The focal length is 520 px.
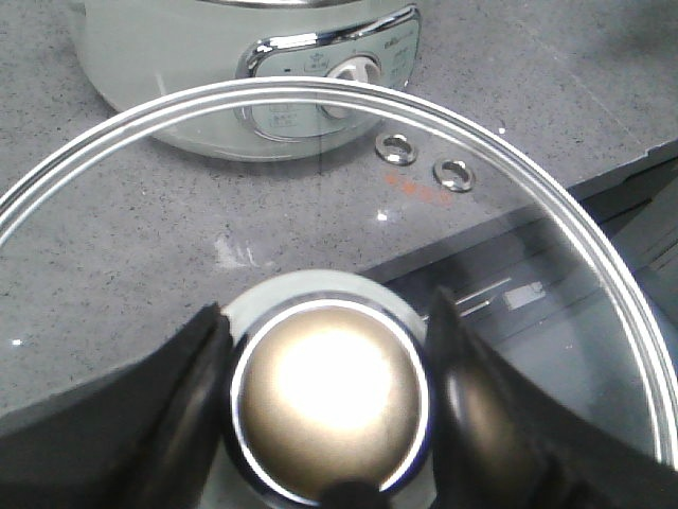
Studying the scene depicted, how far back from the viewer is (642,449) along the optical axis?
0.576 feet

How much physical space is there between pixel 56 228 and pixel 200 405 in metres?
0.28

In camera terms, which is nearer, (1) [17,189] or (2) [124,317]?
(1) [17,189]

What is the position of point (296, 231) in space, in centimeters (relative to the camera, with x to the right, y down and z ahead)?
(-2.9, 0.0, 34.4)

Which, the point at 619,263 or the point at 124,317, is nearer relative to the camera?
the point at 619,263

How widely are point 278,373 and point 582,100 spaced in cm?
44.1

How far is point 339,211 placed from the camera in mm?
358

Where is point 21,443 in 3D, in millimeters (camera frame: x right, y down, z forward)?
(-40, 27, 66)

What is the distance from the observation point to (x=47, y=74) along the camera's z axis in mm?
389

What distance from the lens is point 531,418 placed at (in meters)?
0.08

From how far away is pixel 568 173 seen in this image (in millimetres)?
407

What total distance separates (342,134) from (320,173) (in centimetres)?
3.9

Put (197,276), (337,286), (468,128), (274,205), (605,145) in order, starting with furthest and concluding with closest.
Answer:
(605,145), (274,205), (197,276), (468,128), (337,286)

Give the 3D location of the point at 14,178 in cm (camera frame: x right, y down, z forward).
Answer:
(-20.9, -3.4, 33.7)

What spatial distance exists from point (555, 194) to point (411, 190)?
18.3 centimetres

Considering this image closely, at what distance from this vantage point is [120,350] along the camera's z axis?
0.29m

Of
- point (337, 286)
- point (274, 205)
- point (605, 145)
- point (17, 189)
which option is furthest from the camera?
point (605, 145)

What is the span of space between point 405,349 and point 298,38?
0.20 m

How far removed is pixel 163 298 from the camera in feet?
1.00

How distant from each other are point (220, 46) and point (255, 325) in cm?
20.2

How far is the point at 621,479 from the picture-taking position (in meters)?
0.06

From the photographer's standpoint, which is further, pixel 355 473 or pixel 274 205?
pixel 274 205

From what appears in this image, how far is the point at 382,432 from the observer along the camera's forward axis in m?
0.10
